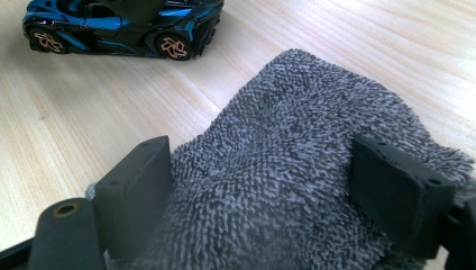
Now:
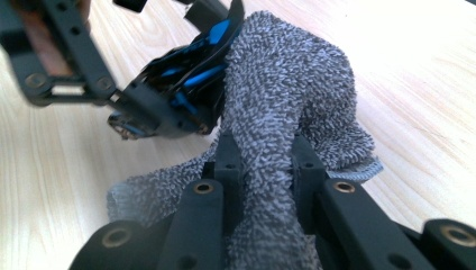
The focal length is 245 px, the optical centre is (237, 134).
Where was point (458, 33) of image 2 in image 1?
out of view
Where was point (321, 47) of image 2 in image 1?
moved
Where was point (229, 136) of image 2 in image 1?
moved
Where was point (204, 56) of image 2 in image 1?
moved
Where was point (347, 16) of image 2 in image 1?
out of view
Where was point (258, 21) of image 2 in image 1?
moved
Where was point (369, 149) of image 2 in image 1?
moved
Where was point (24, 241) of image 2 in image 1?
out of view
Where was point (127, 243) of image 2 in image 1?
on the gripper
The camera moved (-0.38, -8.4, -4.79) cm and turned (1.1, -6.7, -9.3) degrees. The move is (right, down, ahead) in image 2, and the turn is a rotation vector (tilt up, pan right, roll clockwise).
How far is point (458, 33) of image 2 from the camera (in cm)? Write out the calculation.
Same point in image 1: out of view, so can't triangulate
Depth by eye ~ 27.2 cm
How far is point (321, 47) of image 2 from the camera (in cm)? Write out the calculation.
Same point in image 1: it moved, so can't triangulate
Depth by eye ~ 10.3 cm
